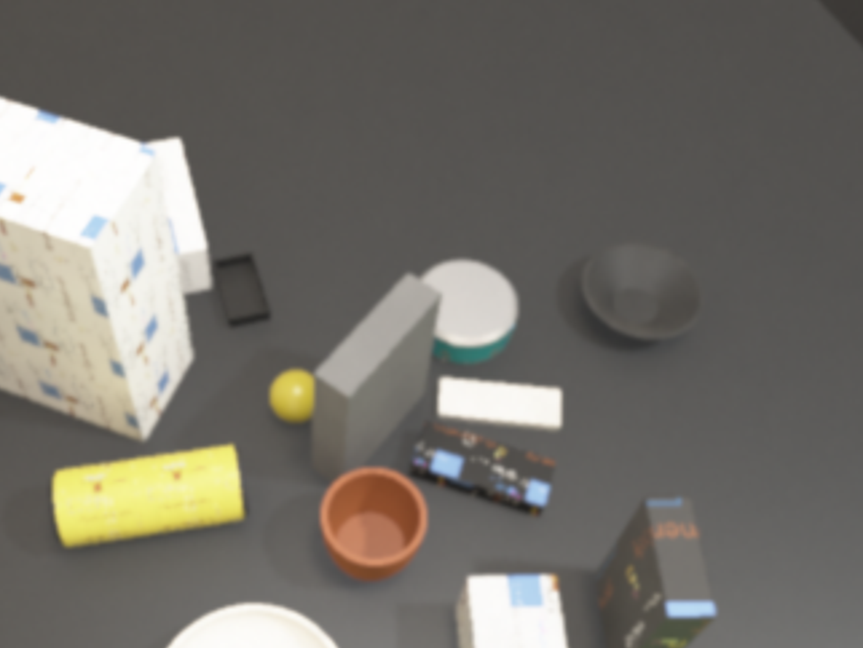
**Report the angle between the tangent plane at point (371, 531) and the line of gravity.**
About 90 degrees

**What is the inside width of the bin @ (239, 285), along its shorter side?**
About 32 millimetres

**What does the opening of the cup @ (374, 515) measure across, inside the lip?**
About 65 millimetres

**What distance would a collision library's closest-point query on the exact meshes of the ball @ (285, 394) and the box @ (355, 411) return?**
About 22 millimetres

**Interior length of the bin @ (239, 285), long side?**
About 61 millimetres

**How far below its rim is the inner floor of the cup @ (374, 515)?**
About 50 millimetres

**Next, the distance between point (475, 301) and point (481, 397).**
About 79 millimetres

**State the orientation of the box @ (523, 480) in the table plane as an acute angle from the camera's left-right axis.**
About 16 degrees

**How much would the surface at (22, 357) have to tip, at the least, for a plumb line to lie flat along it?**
About 0 degrees

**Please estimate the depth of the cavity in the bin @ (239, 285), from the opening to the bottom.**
About 11 millimetres

